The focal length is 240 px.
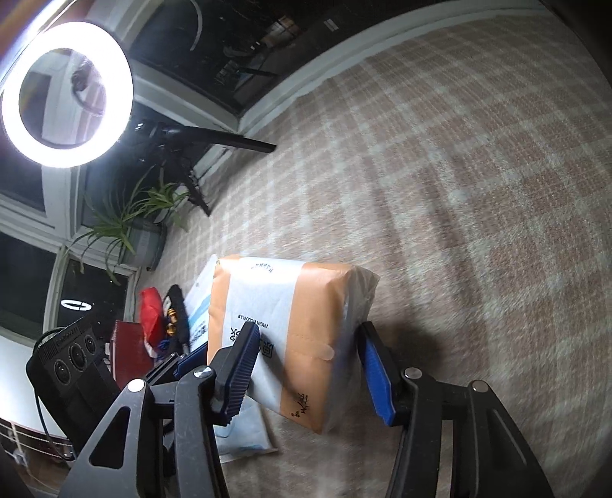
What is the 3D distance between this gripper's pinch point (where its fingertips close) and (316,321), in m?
0.025

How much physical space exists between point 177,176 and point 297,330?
1.101ft

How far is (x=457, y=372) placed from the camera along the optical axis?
11.5 centimetres

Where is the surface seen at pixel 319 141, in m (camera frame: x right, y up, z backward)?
(0.016, 0.147, -0.254)

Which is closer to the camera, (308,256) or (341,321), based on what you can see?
(341,321)

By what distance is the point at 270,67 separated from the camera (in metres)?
0.303

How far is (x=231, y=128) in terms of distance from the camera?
0.382 metres

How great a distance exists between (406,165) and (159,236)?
62.8cm

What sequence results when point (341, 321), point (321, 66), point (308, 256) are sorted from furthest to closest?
1. point (321, 66)
2. point (308, 256)
3. point (341, 321)

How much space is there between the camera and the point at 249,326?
11.6cm

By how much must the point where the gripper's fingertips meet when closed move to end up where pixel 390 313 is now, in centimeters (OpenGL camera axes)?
(5.8, 0.3, -2.8)

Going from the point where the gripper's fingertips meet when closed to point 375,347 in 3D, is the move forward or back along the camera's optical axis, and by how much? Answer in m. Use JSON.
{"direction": "back", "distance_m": 0.036}

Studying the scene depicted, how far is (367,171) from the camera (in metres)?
0.200

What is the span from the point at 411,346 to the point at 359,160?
0.169m

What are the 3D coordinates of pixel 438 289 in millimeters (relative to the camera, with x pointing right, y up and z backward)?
(88, -16, -139)

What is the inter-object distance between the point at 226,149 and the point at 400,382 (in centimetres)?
49.2

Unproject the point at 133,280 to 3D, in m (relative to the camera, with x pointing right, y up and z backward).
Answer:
(-0.710, -0.062, -0.788)

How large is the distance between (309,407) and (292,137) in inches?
12.21

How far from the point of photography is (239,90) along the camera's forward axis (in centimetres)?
34.3

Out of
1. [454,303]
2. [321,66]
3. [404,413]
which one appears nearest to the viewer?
[404,413]

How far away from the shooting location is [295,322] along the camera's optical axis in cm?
11.4

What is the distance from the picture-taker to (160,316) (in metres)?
0.356

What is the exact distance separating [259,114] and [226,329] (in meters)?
0.394

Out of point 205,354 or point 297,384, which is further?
point 205,354

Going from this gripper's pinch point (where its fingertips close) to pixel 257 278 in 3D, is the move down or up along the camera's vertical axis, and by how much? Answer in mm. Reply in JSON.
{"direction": "up", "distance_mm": 29}

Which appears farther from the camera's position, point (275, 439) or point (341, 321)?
point (275, 439)

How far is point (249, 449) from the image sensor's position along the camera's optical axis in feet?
0.598
